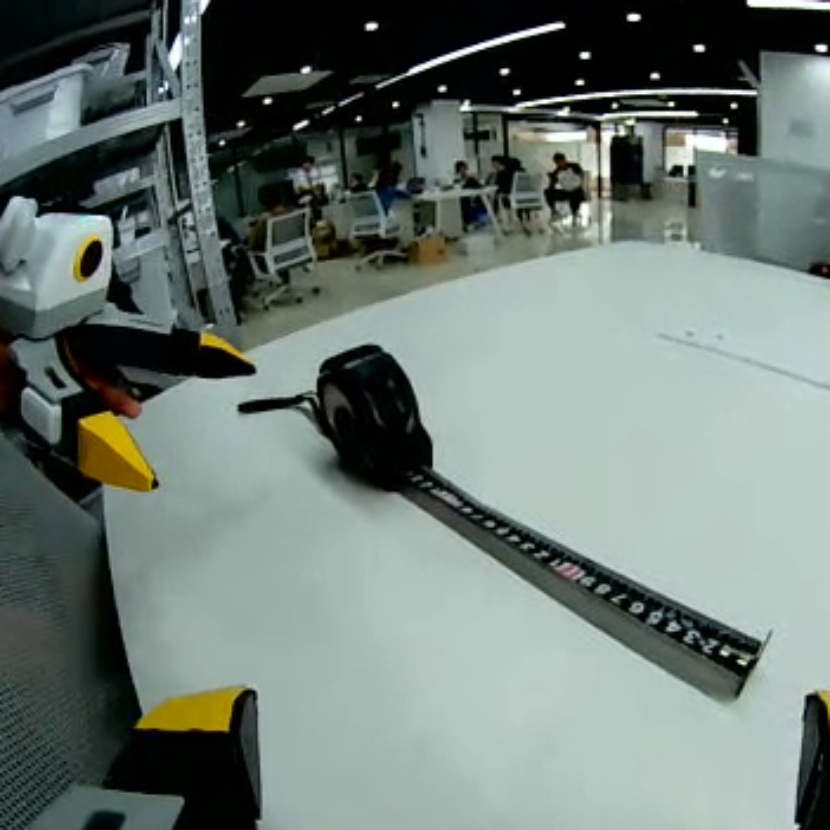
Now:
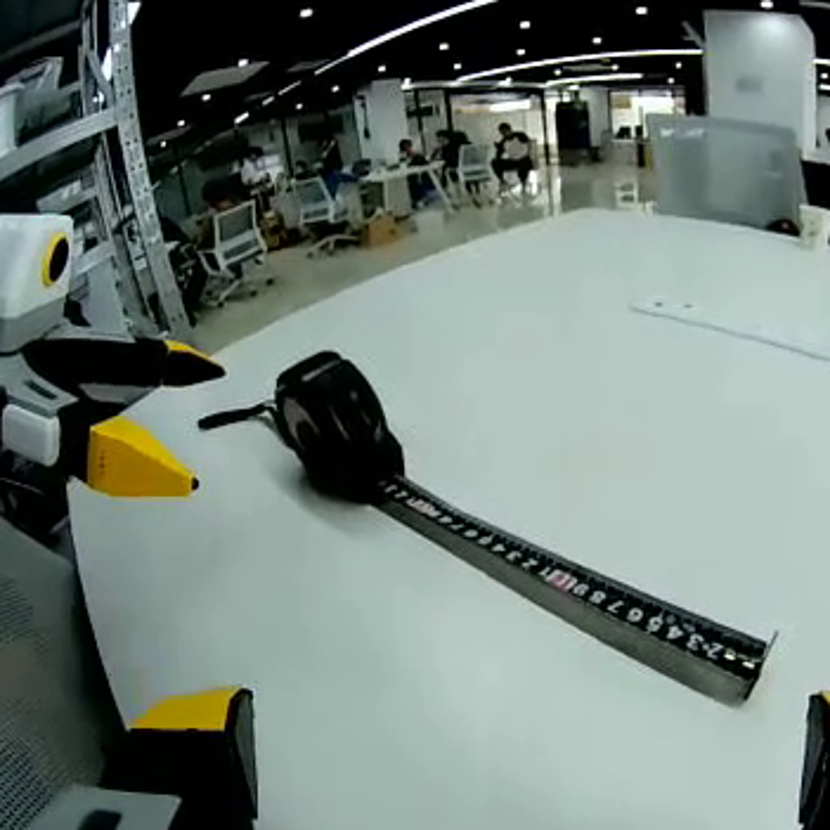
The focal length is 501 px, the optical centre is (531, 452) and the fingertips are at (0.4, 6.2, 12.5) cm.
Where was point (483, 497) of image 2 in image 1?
[502, 492]
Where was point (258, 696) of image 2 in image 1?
[262, 696]
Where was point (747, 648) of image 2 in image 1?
[742, 646]
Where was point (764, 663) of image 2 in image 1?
[758, 661]
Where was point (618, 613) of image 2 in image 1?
[621, 605]
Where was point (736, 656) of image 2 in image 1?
[731, 652]
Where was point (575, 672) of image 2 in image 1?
[576, 664]
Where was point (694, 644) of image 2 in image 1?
[690, 639]
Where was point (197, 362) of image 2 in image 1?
[229, 359]
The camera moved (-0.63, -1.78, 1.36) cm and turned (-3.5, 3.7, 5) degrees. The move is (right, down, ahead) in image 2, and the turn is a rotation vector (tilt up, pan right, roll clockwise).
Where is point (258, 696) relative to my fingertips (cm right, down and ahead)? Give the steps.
Same point in image 1: (262, 696)
Lens distortion: too large to triangulate
Depth by eye ≈ 19.5 cm
Right of the camera ≈ -13.2 cm
Down from the camera ≈ 11.7 cm
Offset = (right, down, depth) - fingertips = (-13.2, 11.7, 19.5) - (0.4, 6.2, 12.5) = (-13.6, 5.5, 7.0) cm
Between the fingers? no
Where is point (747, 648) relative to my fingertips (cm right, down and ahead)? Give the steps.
Same point in image 1: (742, 646)
Lens distortion: noticeable, but triangulation still works here
Corrected for the turn = (742, 646) rotated by (3.5, -3.7, -5) degrees = (715, 591)
Disparity in y = 591 - 648 = -57 px
Pixels from centre = 591 - 452 = 139 px
Depth = (focal length · move down - pixels from centre · move ahead) / disparity = (501 · (-1.78) - 139 · 1.36) / (-57) = (-891.78 - 189.04) / (-57) = -1080.82 / (-57) = 19.0 cm
Right of the camera ≈ 9.2 cm
Down from the camera ≈ 8.4 cm
Offset = (right, down, depth) - fingertips = (9.2, 8.4, 19.0) - (0.4, 6.2, 12.5) = (8.8, 2.2, 6.5) cm
Between the fingers? no
